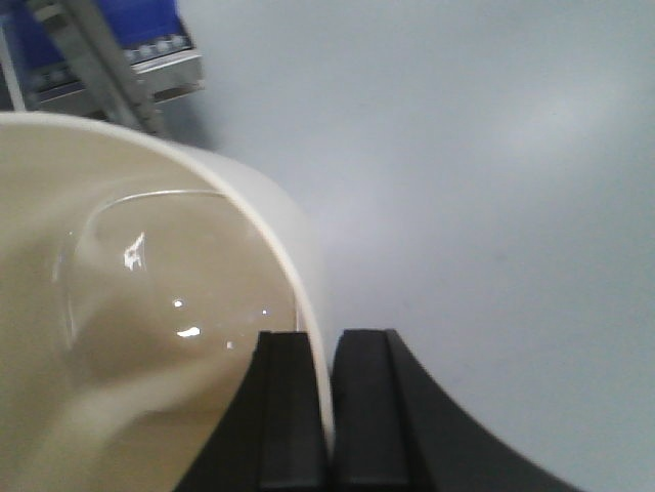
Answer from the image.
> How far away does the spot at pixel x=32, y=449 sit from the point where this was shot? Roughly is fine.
17 cm
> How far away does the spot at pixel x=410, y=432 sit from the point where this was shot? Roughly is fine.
8 cm
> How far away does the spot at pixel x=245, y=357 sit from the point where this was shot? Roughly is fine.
20 cm
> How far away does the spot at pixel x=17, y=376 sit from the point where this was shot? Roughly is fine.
17 cm
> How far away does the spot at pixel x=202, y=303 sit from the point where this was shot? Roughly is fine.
20 cm
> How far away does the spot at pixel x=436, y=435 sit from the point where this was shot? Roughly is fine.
8 cm
